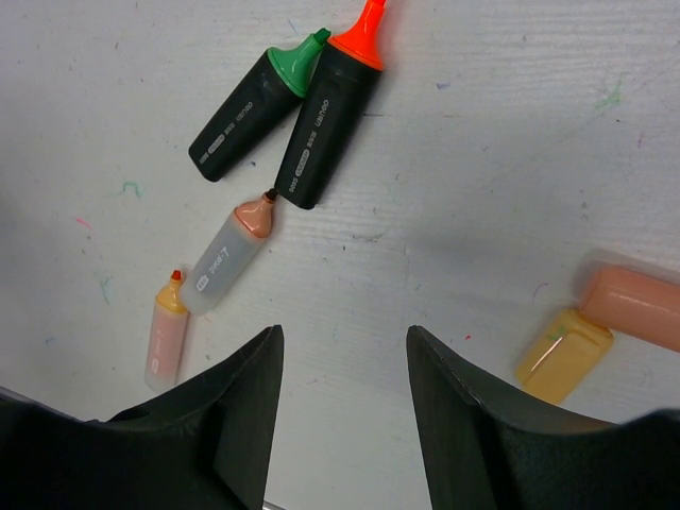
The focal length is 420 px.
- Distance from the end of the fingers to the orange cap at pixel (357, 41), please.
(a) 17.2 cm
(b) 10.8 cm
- b
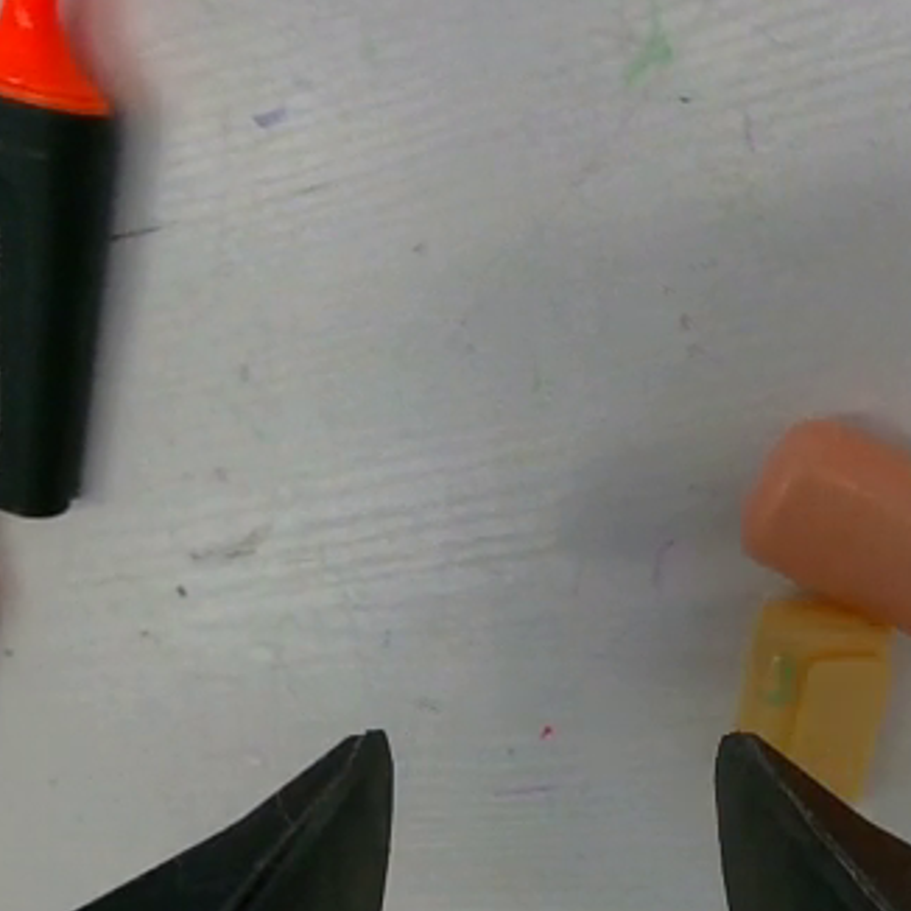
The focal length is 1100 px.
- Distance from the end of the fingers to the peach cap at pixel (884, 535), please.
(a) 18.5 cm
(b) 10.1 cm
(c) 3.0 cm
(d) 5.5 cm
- d
